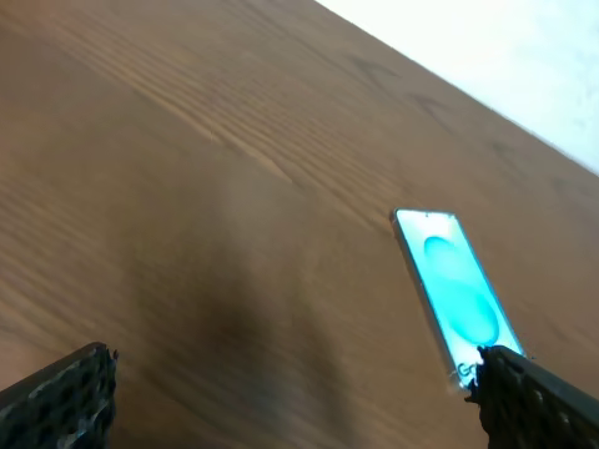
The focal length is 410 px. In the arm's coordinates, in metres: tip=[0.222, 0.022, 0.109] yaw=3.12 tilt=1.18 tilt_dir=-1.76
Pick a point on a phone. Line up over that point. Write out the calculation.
Phone: pixel (471, 323)
Where the gripper would land: below the picture
Gap right in the picture: about 0.185 m
Gap up in the picture: about 0.097 m
Picture right, in the arm's axes = (cos(yaw), sin(yaw)) = (cos(3.12), sin(3.12)) = (-1.000, 0.022)
Picture up, in the arm's axes = (-sin(yaw), cos(yaw)) = (-0.022, -1.000)
Move = gap right * picture right + gap up * picture up = 0.185 * (-1.000, 0.022) + 0.097 * (-0.022, -1.000) = (-0.187, -0.093) m
Target = tip + move = (0.222, 0.022) + (-0.187, -0.093) = (0.035, -0.071) m
Distance to move = sqrt((-0.187)^2 + (-0.093)^2) = 0.209 m
Lined up to begin with (within 0.02 m)? 0.209 >= 0.02, so no
